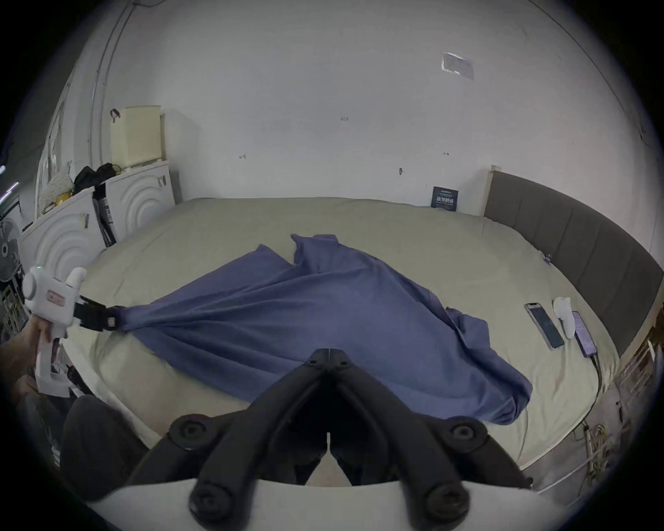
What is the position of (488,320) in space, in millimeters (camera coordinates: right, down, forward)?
(311, 109, 302)

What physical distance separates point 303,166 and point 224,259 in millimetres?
836

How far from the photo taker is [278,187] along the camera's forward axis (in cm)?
113.7

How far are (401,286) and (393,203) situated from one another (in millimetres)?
793

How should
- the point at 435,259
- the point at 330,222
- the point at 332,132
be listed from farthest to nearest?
1. the point at 332,132
2. the point at 330,222
3. the point at 435,259

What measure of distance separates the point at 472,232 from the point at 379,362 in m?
0.722

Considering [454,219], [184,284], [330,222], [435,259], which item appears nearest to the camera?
[184,284]

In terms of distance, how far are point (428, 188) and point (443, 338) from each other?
1057 mm

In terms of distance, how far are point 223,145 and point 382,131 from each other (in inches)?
39.35

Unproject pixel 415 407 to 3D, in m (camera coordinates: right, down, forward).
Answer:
(0.097, 0.164, 0.178)

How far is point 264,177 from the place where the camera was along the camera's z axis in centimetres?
111.3

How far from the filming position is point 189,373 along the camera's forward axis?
19.3cm

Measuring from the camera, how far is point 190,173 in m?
1.114

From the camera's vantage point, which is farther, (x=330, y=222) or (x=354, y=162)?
(x=354, y=162)

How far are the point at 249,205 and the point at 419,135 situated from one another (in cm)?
101.2

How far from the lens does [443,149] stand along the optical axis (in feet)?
2.960

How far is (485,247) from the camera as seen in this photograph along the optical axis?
555 millimetres

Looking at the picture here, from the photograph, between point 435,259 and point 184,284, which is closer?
point 184,284

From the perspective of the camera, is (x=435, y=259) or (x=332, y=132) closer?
(x=435, y=259)

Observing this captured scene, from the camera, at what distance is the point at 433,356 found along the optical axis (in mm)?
237

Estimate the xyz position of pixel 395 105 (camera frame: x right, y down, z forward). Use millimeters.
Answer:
(350, -888, 813)

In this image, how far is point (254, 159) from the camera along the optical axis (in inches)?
41.46

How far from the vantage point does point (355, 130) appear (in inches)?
36.28
